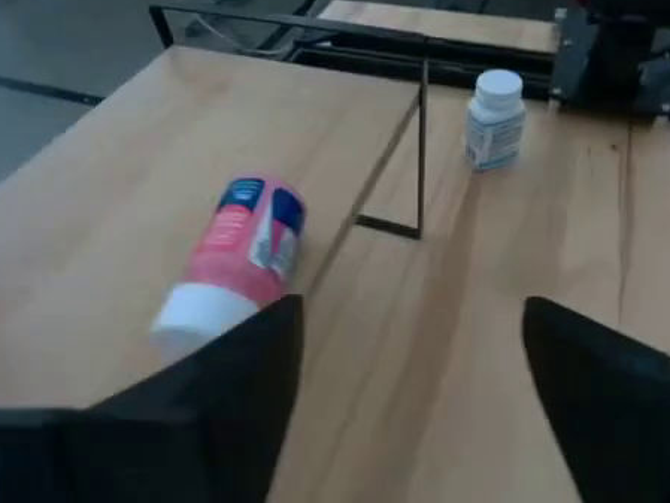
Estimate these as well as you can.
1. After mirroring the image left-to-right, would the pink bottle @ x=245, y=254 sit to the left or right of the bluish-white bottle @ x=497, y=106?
Right
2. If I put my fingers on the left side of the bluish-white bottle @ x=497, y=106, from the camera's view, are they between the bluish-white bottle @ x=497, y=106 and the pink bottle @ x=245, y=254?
Yes
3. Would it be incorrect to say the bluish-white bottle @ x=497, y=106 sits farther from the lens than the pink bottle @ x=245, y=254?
No
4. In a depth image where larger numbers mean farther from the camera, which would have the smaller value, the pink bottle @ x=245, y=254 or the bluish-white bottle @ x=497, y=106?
The pink bottle
